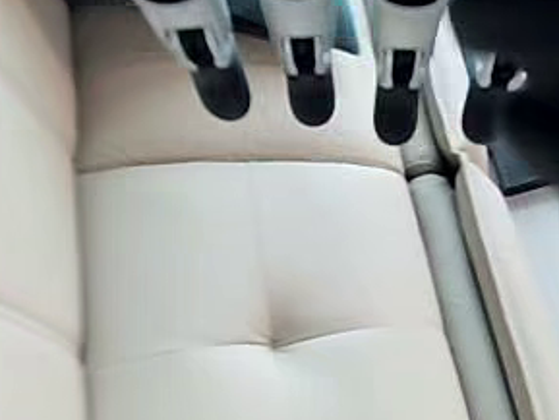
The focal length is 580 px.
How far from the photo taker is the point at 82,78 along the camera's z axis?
0.719 metres

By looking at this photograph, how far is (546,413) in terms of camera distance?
0.617 meters

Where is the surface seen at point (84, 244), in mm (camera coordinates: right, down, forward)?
(-196, 38, 654)

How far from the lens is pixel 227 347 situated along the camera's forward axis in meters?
0.615

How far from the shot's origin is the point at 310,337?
64.3cm

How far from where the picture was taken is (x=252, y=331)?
24.85 inches

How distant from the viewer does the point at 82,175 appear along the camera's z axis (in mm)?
686

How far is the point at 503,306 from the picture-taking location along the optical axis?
668 mm

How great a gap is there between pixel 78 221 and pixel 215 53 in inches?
20.54

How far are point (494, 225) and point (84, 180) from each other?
1.598 feet

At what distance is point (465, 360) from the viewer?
2.235ft

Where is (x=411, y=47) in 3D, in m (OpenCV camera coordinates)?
(0.040, -0.049, 0.177)

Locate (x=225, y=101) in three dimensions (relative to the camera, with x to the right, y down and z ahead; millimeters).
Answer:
(-16, -34, 194)

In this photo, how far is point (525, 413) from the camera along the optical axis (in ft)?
2.040
